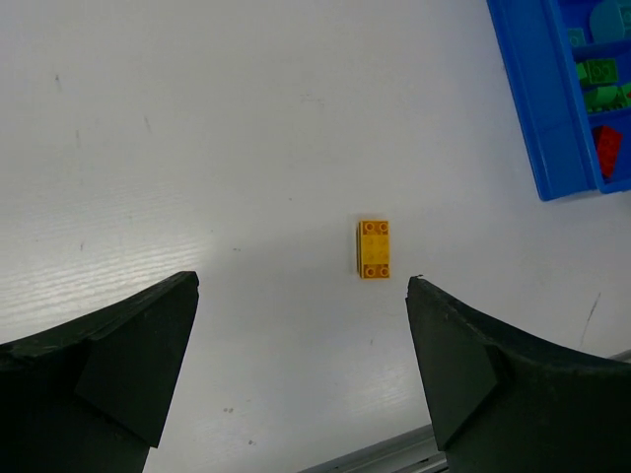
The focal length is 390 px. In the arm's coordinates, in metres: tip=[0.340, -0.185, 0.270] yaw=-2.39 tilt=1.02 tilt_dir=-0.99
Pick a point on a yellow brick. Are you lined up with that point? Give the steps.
Yellow brick: pixel (373, 232)
Where the gripper would land if it went straight down: (243, 283)
Error right in the image ≈ 0.136 m
Error up in the image ≈ 0.056 m
Image right, in the arm's axes = (cos(yaw), sin(yaw)) = (cos(-2.39), sin(-2.39)) = (-0.731, -0.683)
Image up, in the arm's axes = (-sin(yaw), cos(yaw)) = (0.683, -0.731)
Move = error right × image right + error up × image up = 0.136 × (-0.731, -0.683) + 0.056 × (0.683, -0.731) = (-0.061, -0.134) m
Goal = tip + move = (0.340, -0.185) + (-0.061, -0.134) = (0.279, -0.319) m
Distance to move = √((-0.061)² + (-0.134)²) = 0.147 m
Lined up (within 0.02 m)? 0.147 ≥ 0.02, so no
